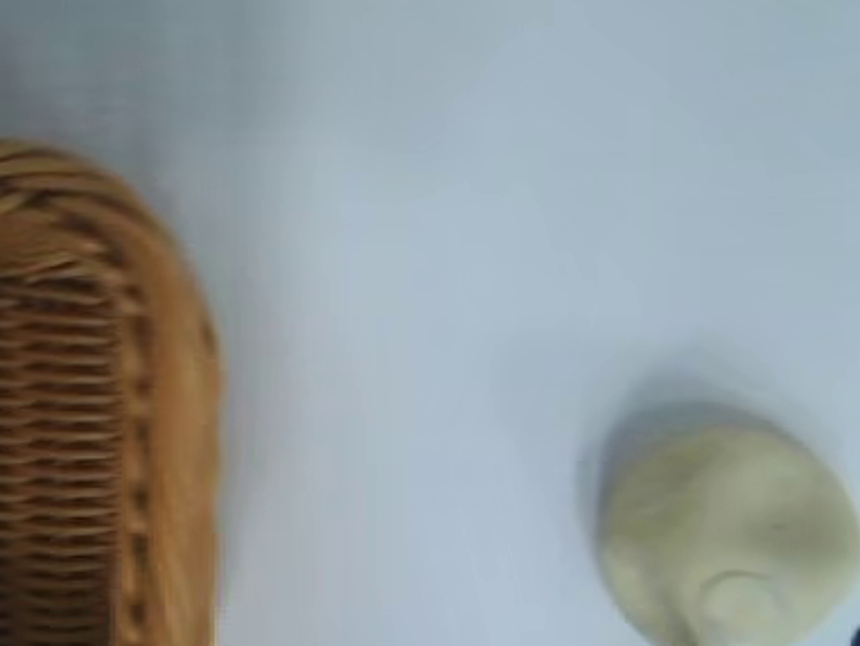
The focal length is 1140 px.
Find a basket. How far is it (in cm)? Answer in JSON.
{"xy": [154, 446], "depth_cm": 21.8}
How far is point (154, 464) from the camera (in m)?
0.22
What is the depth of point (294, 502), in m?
0.32
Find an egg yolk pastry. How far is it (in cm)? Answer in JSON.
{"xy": [730, 538], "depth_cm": 25.7}
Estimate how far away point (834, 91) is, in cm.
28.1
